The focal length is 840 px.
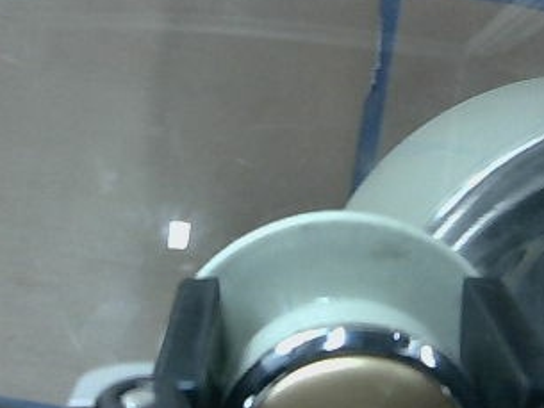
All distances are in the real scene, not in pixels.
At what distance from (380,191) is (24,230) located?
239 millimetres

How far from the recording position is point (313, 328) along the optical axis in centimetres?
13.4

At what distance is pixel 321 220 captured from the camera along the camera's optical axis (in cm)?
15.0

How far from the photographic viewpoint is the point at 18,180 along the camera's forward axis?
0.39 metres

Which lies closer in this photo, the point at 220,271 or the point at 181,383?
the point at 181,383

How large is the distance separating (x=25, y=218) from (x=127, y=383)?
11.58 inches

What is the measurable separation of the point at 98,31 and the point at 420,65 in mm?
150

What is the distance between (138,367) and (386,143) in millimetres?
157

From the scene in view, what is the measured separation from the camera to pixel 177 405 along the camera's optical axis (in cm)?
11.4

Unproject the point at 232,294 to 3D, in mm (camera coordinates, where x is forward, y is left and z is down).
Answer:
(149, 7, 16)

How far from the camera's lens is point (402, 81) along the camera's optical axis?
15.40 inches

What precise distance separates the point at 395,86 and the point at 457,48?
35mm

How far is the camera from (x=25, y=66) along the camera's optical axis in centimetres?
37.1

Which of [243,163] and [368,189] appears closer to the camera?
[368,189]

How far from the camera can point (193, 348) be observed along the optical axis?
0.431ft

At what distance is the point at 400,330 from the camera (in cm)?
13.3

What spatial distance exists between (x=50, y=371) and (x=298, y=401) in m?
0.30

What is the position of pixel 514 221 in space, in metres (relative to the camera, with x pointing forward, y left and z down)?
(0.194, -0.056, 0.004)

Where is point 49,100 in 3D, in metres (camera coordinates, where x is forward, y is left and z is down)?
(0.378, 0.101, -0.047)

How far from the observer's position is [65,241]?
1.314 feet

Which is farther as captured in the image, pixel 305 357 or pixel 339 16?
pixel 339 16

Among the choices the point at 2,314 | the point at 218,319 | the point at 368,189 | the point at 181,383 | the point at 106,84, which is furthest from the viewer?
the point at 2,314

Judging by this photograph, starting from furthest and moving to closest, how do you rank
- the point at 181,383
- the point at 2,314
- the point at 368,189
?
1. the point at 2,314
2. the point at 368,189
3. the point at 181,383
